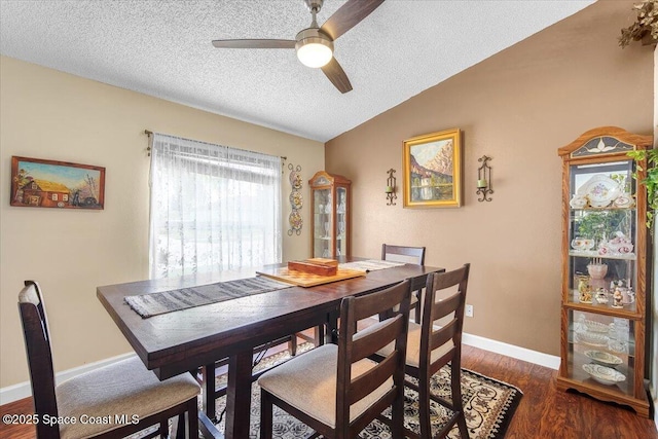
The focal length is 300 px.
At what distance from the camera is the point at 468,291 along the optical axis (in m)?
3.00

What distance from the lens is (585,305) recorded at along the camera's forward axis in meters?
2.13

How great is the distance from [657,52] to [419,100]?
5.89ft

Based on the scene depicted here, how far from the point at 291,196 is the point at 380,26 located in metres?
2.19

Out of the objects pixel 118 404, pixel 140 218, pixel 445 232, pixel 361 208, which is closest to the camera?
pixel 118 404

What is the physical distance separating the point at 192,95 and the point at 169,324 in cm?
243

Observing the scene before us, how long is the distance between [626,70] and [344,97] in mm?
2267

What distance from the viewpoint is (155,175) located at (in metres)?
2.70

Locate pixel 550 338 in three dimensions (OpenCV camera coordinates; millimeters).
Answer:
(1863, 1003, 2512)

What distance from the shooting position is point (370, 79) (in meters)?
2.94

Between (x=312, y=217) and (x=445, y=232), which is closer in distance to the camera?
(x=445, y=232)

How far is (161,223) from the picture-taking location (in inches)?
107

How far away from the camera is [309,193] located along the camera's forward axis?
4117 millimetres

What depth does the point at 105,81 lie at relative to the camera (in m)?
2.42

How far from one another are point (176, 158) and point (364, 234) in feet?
7.53

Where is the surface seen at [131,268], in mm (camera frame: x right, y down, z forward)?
(-1710, 426, 2580)

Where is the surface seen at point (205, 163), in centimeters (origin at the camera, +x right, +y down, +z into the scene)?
(-125, -56, 301)

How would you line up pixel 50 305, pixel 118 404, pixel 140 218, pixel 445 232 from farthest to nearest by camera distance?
pixel 445 232 → pixel 140 218 → pixel 50 305 → pixel 118 404

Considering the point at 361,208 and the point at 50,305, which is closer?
the point at 50,305

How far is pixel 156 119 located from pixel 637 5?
366 cm

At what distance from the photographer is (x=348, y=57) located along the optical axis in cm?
258

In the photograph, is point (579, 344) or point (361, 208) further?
point (361, 208)

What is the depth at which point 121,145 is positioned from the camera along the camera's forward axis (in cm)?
252
